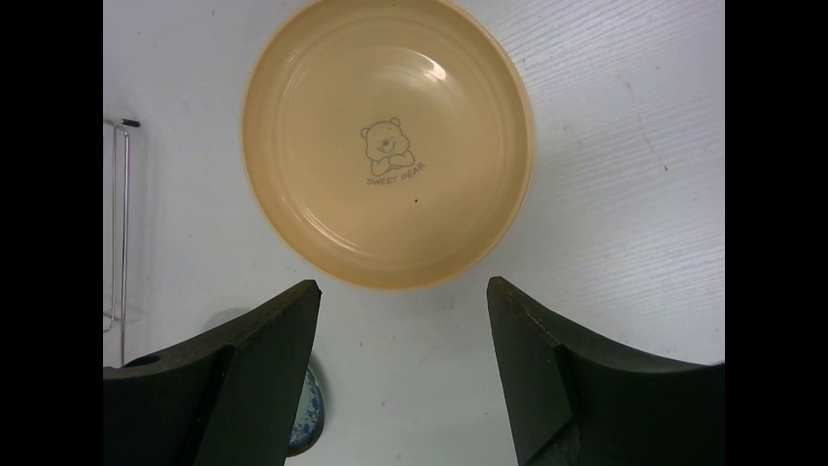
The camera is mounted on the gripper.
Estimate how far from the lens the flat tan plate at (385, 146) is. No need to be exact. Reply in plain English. Its depth is about 11 inches.
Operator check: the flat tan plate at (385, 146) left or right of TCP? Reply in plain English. My answer: left.
